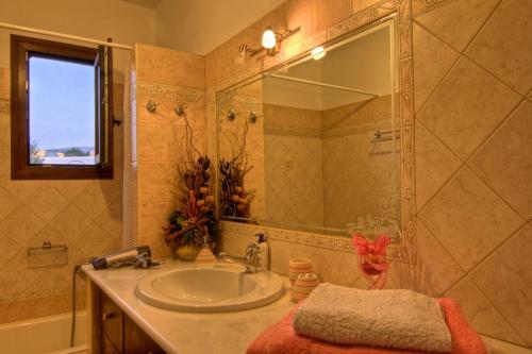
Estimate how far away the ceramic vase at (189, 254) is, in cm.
186.3
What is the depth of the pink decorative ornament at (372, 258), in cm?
106.2
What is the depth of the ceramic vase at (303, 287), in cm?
119.4
